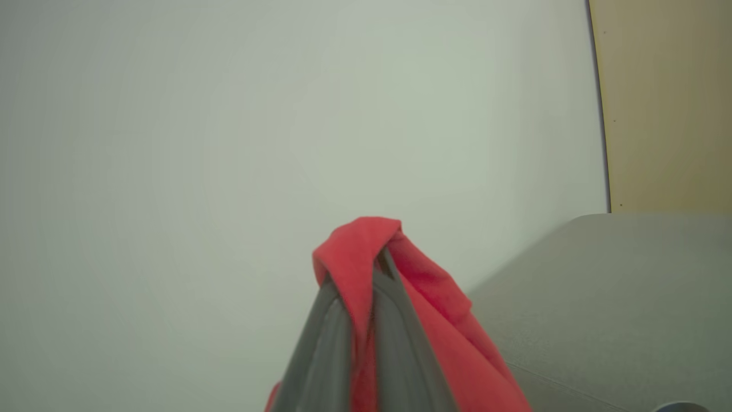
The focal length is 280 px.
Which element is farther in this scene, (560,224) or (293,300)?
(560,224)

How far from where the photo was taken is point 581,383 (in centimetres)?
42.5

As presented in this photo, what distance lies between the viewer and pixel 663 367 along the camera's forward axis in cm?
38.9

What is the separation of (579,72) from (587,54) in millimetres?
155

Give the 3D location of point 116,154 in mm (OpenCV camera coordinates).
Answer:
(-362, -65, 395)

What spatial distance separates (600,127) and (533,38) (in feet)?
2.086

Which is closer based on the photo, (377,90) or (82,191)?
(82,191)

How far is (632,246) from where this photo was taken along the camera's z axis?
0.794 meters

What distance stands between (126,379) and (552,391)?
0.656m

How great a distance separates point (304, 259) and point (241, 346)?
0.179 meters

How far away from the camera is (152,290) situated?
0.412 m

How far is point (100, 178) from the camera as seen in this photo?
0.384m

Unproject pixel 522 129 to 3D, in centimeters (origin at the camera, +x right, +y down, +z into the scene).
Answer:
(54.0, -24.2, 96.2)

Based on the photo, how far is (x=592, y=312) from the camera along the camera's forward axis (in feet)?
1.803

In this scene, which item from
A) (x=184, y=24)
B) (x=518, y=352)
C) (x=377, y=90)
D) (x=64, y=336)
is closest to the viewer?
(x=64, y=336)

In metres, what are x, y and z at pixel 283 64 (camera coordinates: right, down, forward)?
(-0.155, -0.255, 0.528)

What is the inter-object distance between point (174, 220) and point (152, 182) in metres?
0.064

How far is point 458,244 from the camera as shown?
78.3 cm

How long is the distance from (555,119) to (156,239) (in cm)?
129.9

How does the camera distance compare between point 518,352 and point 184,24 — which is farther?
point 518,352

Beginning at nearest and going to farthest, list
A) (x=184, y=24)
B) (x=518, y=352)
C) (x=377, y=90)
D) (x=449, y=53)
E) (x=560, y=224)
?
(x=184, y=24)
(x=518, y=352)
(x=377, y=90)
(x=449, y=53)
(x=560, y=224)

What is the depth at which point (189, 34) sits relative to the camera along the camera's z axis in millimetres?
444

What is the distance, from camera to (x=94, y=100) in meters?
0.380
